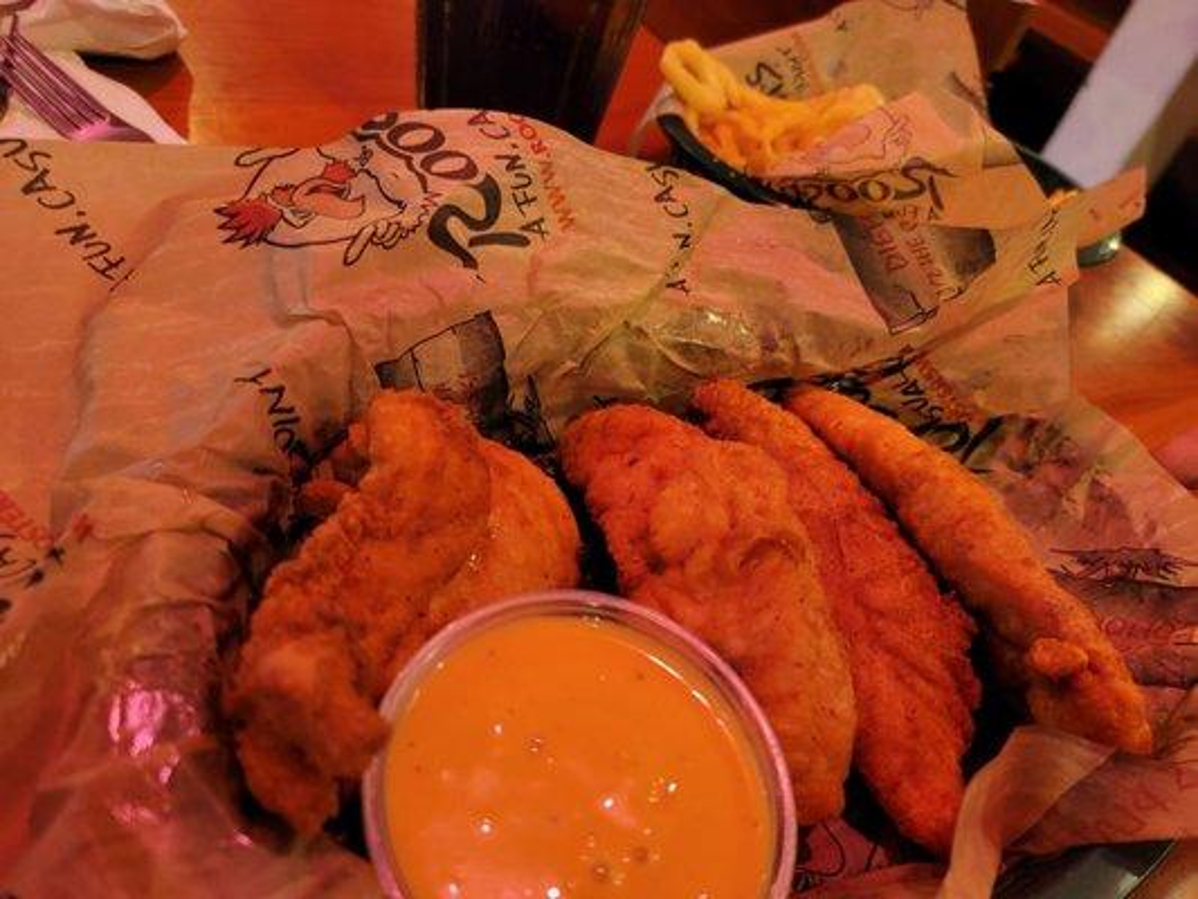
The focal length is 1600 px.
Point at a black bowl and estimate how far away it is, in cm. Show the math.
Pixel: (765, 194)
Edge pixels: (675, 153), (1120, 234)
Apparent span = √((1120 − 675)² + (234 − 153)²) = 452 px
True span ≈ 20.0 cm
Depth = focal length × true span / apparent span = 1600 × 20.0 / 452 = 70.8 cm
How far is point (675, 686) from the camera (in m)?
0.497
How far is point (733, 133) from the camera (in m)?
0.730
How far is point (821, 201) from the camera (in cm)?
66.8
